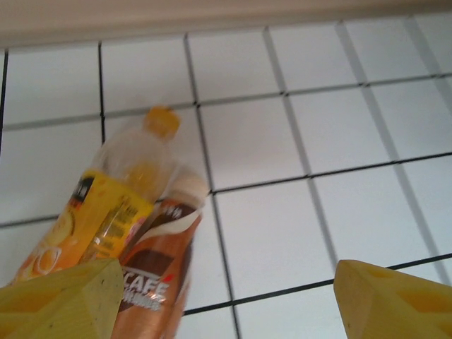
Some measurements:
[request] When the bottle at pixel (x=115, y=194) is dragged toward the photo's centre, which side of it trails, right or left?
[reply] left
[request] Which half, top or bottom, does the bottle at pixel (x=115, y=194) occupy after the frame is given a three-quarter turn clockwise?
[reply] bottom
